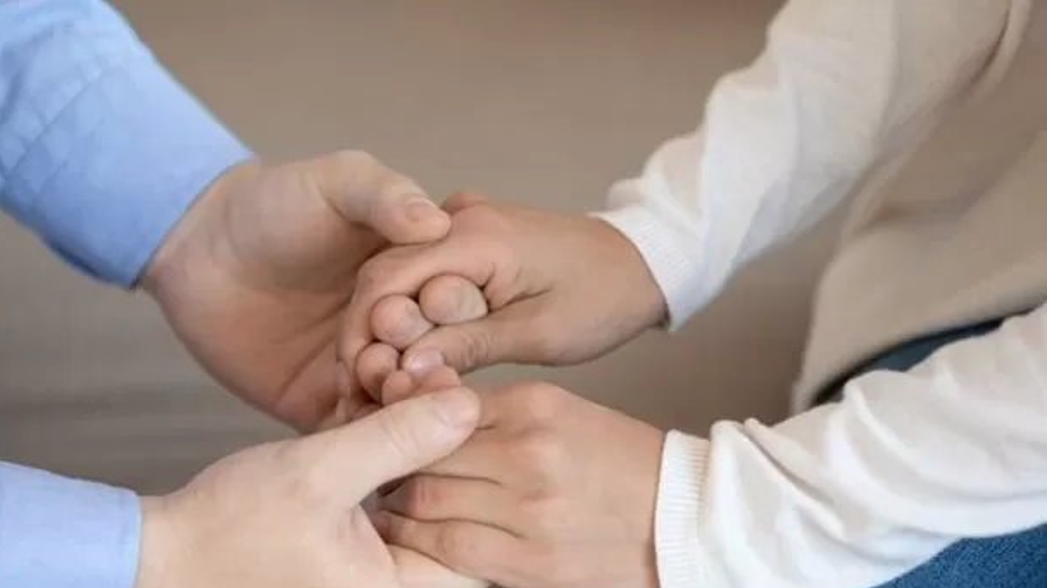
the blue shirt cuff at pixel (119, 169)/the point at (128, 585) farther from lens: blue shirt cuff at pixel (119, 169)
the ribbed knit cuff at pixel (682, 528) distance from lens (m): 0.79
3D distance between the blue shirt cuff at pixel (119, 169) and the ribbed knit cuff at pixel (682, 528) (m): 0.29
the point at (902, 295) camera distance (m): 0.88
